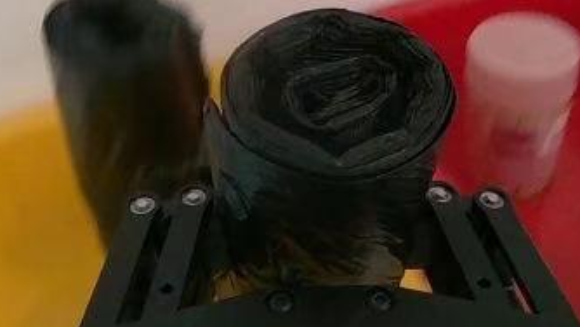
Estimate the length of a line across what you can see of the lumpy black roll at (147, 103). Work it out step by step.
Real span ≈ 4.9 cm
Endpoints: (63, 122), (207, 91)
Span in the image = √((207 − 63)² + (122 − 91)²) = 147 px
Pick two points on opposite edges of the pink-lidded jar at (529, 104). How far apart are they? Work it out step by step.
Real span ≈ 4.9 cm
Endpoints: (466, 94), (569, 111)
Span in the image = √((569 − 466)² + (111 − 94)²) = 104 px
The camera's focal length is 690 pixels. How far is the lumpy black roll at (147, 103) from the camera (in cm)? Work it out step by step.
Distance from the camera = focal length × real span ÷ span in the image = 690 × 4.9 ÷ 147 = 23.0 cm
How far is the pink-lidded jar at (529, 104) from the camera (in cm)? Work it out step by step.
Distance from the camera = focal length × real span ÷ span in the image = 690 × 4.9 ÷ 104 = 32.5 cm
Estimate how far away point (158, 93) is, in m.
0.208
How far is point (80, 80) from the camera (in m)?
0.199
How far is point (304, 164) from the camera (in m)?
0.121
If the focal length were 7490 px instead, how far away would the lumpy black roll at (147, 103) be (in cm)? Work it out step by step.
Distance from the camera = focal length × real span ÷ span in the image = 7490 × 4.9 ÷ 147 = 249.7 cm
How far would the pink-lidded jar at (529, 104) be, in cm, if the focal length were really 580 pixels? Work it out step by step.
Distance from the camera = focal length × real span ÷ span in the image = 580 × 4.9 ÷ 104 = 27.3 cm
